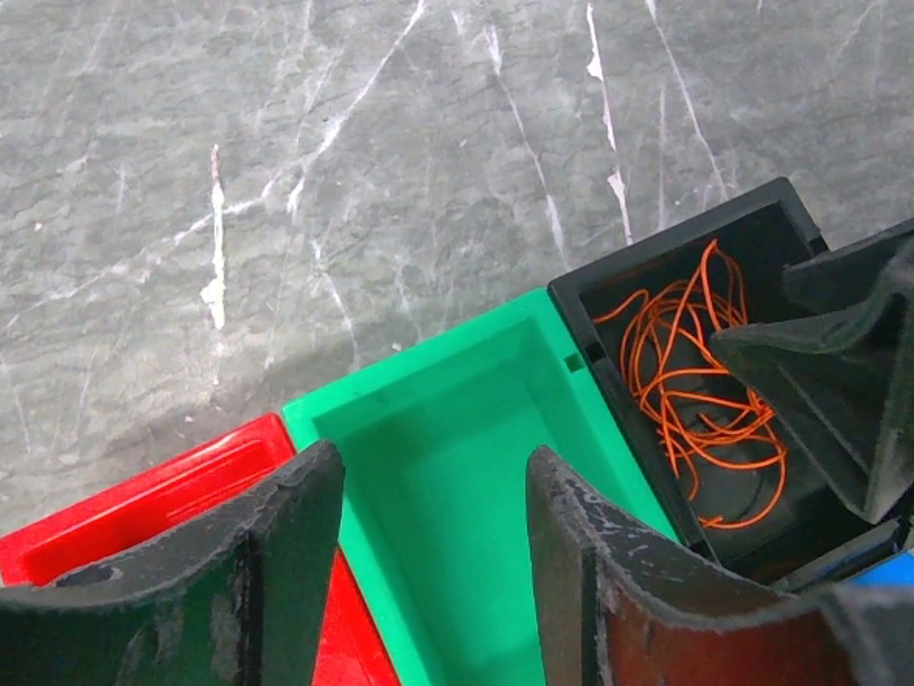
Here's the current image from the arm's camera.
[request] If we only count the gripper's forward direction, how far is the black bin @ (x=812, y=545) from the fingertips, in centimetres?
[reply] 6.2
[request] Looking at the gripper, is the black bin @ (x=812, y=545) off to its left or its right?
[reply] right
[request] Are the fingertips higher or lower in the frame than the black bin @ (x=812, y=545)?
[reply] higher
